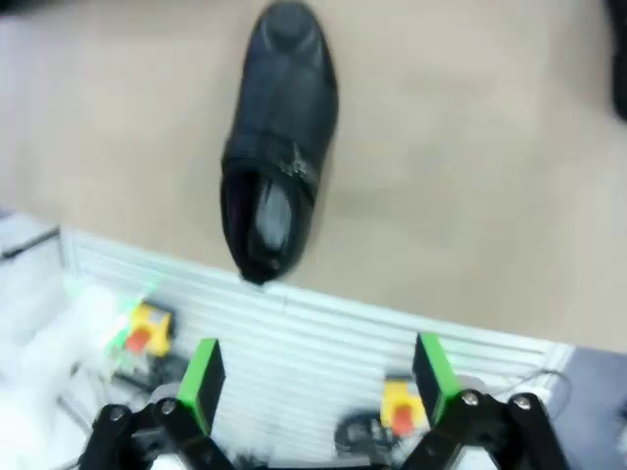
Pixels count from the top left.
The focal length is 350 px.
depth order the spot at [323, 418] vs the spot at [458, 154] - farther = The spot at [323, 418].
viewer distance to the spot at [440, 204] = 34.6 centimetres.
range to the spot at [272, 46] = 28.3 centimetres.
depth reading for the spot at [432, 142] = 32.5 centimetres.
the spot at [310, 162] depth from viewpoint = 29.8 centimetres.
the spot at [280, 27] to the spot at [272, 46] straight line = 1.9 centimetres.
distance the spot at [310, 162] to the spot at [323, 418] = 58.5 centimetres.
